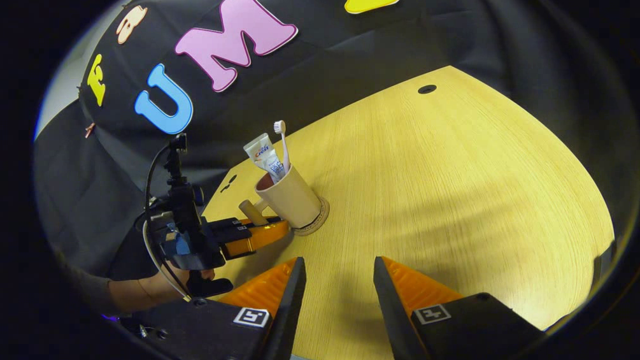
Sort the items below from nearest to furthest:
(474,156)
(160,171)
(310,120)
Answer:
1. (474,156)
2. (310,120)
3. (160,171)

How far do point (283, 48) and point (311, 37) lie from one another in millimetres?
90

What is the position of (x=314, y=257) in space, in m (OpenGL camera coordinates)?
(-0.010, -0.133, -0.291)

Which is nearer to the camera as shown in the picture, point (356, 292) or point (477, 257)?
point (477, 257)

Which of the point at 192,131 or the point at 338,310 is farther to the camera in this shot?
the point at 192,131

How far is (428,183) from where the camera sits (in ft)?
0.84

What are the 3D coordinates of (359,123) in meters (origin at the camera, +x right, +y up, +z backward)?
(0.101, 0.167, -0.505)

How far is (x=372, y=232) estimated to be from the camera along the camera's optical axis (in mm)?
261

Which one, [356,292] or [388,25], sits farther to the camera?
[388,25]

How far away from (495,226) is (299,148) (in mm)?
564

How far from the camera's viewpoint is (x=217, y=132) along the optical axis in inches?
30.40

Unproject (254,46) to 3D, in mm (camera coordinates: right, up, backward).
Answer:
(-209, 451, -469)

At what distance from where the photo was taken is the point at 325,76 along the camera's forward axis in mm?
558

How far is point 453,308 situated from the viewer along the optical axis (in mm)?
61

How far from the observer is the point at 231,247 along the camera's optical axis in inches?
10.08

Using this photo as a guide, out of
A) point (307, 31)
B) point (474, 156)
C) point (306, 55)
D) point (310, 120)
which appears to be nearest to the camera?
point (474, 156)

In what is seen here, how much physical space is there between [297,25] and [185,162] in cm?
91.4

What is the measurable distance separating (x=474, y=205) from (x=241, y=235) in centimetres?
30.7

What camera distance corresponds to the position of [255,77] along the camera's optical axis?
0.57 metres

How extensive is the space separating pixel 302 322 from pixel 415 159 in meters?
0.32

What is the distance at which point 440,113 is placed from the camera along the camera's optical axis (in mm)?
334

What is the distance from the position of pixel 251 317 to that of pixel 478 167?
29.7 cm

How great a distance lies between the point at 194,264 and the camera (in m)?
0.21
